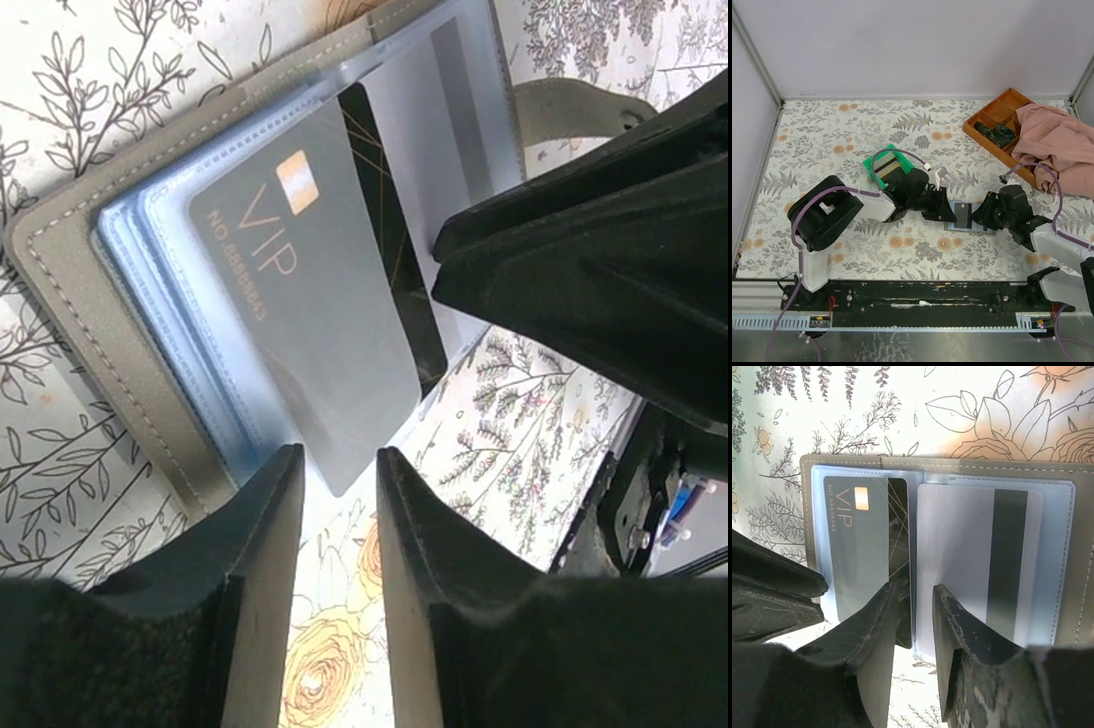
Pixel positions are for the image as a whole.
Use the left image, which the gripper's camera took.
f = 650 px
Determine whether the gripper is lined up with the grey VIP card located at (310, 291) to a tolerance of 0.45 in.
no
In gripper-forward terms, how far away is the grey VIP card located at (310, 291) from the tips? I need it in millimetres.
25 mm.
